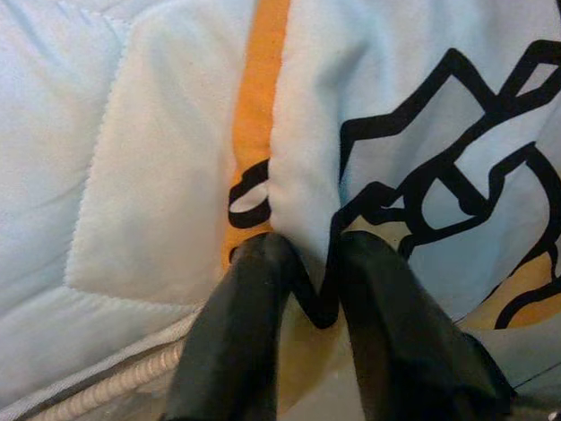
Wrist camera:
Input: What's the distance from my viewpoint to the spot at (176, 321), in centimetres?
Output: 11.6 centimetres
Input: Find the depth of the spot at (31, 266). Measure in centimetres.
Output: 9.7 centimetres
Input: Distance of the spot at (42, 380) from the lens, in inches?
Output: 4.5 inches
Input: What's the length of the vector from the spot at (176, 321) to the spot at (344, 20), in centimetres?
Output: 9.8 centimetres
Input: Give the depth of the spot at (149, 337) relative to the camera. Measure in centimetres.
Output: 11.6 centimetres
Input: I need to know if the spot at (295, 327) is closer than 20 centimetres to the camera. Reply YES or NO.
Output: YES
